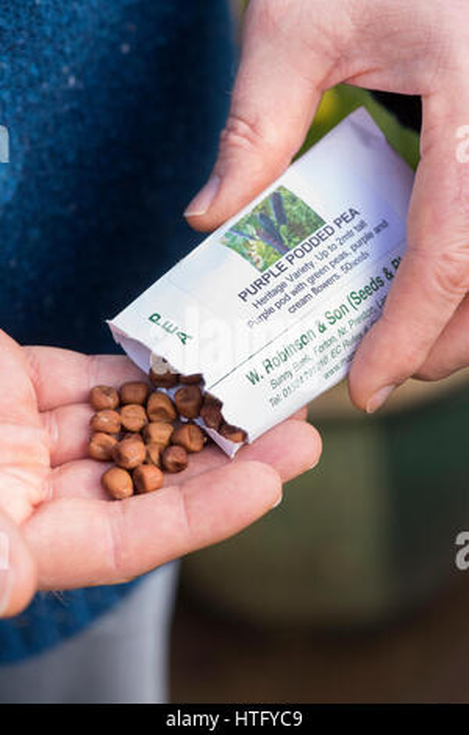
Could you tell me how far apart the pile of seeds at pixel (152, 429) and the surface at (268, 344) really are, in m? Answer: Around 0.041 m
How far back from the lens is the white paper packet at pixel (283, 283), in m? Answer: Around 0.359 m
depth from camera for the pile of seeds
Answer in m. Answer: Around 0.359 m
Report the depth value at the surface at (268, 344). Answer in m. Answer: Around 0.353 m
please estimate depth for the surface at (99, 255)
Answer in m. Answer: Around 0.380 m
I want to know how far the surface at (174, 244) is from the camera. Answer in m. Answer: Around 0.402 m
